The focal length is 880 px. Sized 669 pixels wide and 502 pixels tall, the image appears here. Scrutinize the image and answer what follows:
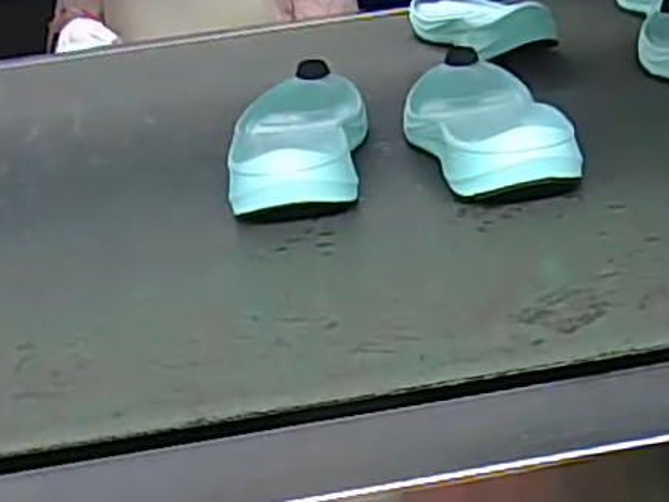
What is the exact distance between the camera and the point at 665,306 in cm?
36.5

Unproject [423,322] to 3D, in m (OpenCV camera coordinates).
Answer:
(0.038, 0.031, 0.379)

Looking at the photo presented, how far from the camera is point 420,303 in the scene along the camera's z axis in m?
0.395

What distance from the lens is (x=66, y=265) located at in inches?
18.97

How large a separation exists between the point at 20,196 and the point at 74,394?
10.51 inches

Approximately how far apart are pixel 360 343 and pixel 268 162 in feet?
0.489

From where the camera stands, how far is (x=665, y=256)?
0.405 metres

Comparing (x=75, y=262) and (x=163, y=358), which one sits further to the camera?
(x=75, y=262)

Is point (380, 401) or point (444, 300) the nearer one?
point (380, 401)

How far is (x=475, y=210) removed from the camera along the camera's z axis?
1.582ft

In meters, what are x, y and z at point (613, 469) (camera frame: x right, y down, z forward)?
(0.218, 0.171, 0.683)

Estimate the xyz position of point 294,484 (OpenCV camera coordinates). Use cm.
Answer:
(-1.3, 7.5, 28.3)

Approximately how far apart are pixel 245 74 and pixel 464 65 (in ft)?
0.820

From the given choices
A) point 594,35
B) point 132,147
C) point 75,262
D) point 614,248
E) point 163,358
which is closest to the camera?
point 163,358

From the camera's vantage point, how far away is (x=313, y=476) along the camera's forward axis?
0.285m

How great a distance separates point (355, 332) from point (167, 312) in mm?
95

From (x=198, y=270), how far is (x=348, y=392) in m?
0.146

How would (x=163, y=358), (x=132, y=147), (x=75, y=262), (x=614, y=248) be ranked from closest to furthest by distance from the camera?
(x=163, y=358), (x=614, y=248), (x=75, y=262), (x=132, y=147)

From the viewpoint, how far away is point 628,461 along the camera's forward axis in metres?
0.681

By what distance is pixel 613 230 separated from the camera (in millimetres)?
438

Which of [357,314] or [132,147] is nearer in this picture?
[357,314]

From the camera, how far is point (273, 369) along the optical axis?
0.360 meters

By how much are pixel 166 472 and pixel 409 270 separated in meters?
0.170
